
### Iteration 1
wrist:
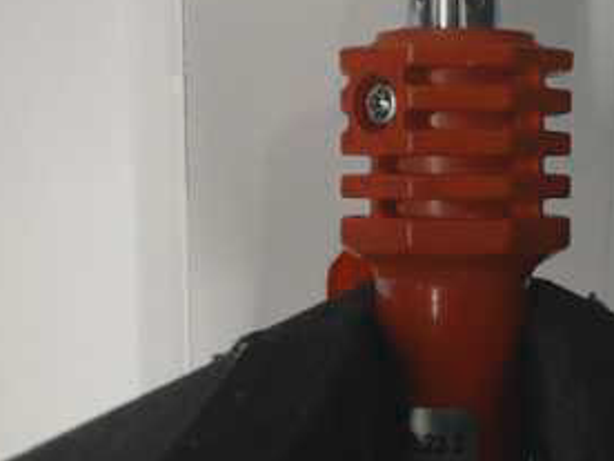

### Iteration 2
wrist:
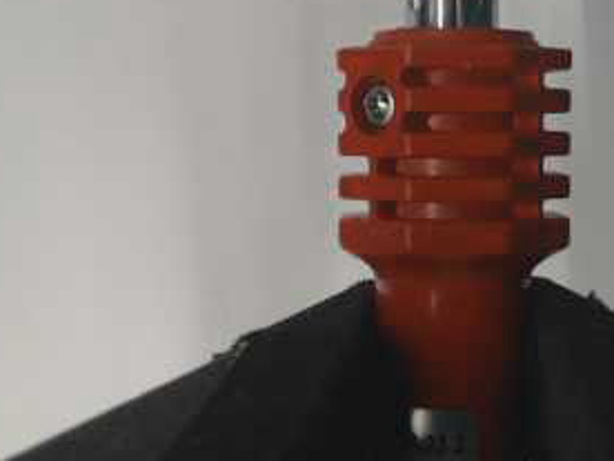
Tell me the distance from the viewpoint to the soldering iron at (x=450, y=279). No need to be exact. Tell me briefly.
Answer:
Approximately 148 mm.
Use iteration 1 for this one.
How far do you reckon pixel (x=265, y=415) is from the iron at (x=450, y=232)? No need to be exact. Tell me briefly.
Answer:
I get 47 mm.
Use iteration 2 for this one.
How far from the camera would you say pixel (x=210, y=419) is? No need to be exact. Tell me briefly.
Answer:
103 mm from the camera.
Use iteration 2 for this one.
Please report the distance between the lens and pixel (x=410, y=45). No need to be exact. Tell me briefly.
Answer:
Maybe 145 mm.
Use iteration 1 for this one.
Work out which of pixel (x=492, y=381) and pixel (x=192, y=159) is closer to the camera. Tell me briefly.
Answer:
Pixel (x=492, y=381) is closer.
